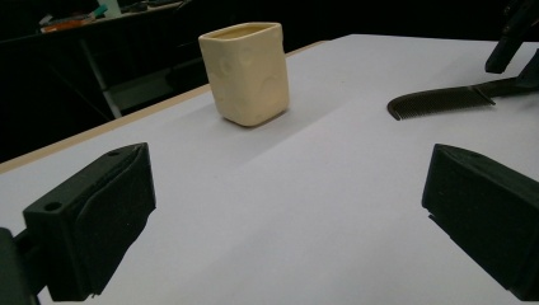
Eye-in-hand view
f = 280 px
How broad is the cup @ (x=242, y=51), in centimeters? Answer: 9.7
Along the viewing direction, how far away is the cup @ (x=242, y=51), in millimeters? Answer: 296
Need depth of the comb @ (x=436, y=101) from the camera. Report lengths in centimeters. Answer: 33.5
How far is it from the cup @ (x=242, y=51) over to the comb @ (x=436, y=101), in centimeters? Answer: 24.1
